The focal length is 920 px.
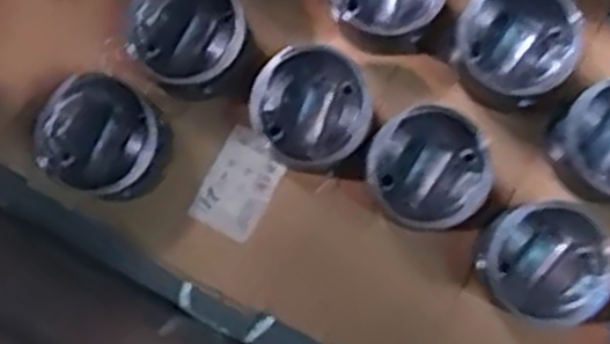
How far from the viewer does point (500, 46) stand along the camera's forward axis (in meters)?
0.68

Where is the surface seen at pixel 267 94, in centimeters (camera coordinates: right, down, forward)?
(-2.6, -5.5, 64.7)

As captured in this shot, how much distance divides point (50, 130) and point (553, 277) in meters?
0.37

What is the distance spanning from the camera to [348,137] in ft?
2.13

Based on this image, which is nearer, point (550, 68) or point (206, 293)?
point (550, 68)

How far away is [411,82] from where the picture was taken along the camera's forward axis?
2.348ft

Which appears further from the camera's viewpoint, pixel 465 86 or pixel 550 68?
pixel 465 86

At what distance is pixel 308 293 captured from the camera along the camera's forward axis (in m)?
0.70

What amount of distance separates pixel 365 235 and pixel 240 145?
117 mm

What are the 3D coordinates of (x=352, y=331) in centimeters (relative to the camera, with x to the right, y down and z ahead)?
(3.5, 11.8, 69.0)

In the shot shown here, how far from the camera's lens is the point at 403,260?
69.6 centimetres

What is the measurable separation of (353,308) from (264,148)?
13.7cm

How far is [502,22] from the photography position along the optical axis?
2.200 feet

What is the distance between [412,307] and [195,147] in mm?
204

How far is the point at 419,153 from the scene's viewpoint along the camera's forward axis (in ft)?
2.15

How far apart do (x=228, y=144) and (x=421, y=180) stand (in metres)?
0.15

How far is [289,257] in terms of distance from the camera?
0.70 meters

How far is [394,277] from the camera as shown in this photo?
69.3 cm

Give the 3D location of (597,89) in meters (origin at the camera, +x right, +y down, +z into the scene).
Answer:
(0.205, -0.058, 0.638)

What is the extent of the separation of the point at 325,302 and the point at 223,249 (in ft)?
0.29
